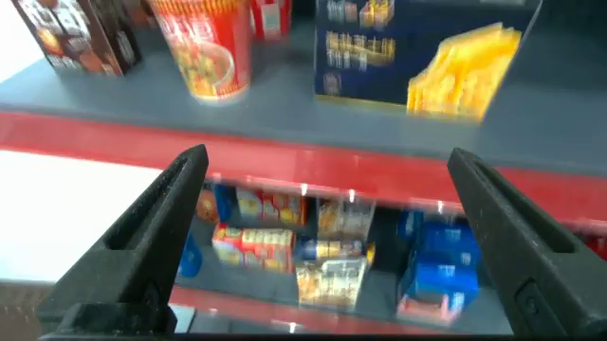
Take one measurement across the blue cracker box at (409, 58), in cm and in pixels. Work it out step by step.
True size ~ 15.7 cm
Opposite edges: (315, 58), (511, 58)
Size in the image = 511 - 315 = 196 px
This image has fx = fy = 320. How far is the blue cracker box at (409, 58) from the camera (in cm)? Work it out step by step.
Depth = focal length * true size / size in the image = 320 * 15.7 / 196 = 25.6 cm
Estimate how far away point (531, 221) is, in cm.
9.0
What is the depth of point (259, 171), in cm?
28.5
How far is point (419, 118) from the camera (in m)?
0.289
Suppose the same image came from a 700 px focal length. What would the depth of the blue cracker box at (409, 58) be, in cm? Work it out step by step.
Depth = focal length * true size / size in the image = 700 * 15.7 / 196 = 56.1 cm
